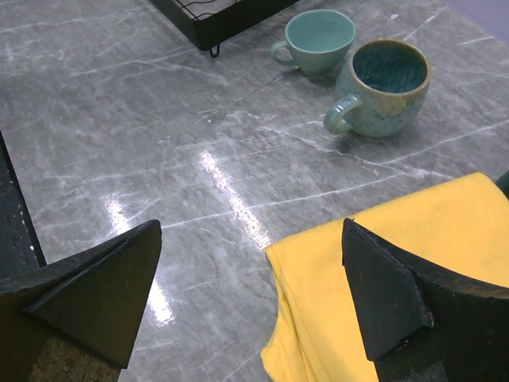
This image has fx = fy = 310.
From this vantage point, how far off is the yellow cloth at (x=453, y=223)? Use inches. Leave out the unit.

12.6

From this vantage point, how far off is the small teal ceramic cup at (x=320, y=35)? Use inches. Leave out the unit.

17.8

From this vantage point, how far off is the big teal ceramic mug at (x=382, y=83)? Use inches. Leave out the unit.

16.5

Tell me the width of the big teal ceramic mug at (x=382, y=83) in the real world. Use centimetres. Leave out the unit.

10.0

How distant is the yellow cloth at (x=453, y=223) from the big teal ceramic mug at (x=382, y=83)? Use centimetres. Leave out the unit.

20.6

